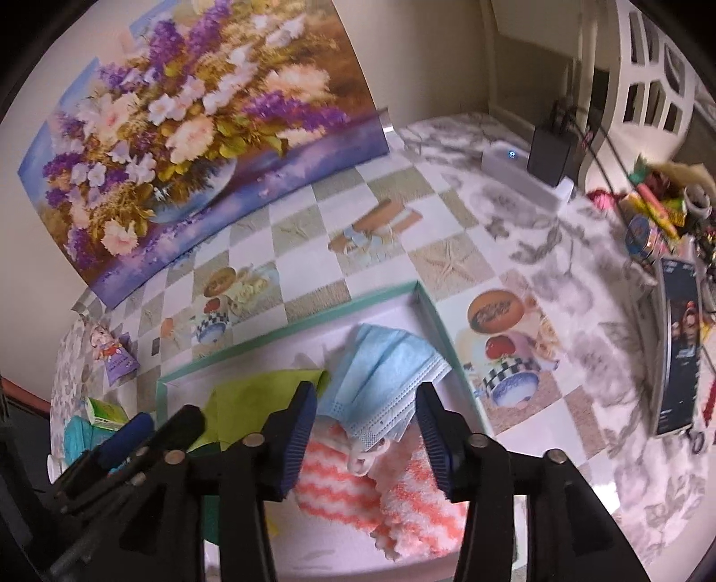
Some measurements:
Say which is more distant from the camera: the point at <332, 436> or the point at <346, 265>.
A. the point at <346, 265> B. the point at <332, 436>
A
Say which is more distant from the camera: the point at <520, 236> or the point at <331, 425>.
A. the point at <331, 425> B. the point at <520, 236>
B
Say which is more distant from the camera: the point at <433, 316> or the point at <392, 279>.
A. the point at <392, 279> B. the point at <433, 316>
A
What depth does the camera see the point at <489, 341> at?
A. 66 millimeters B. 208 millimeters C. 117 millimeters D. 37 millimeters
B
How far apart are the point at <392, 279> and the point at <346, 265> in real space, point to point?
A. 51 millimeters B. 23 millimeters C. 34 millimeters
A
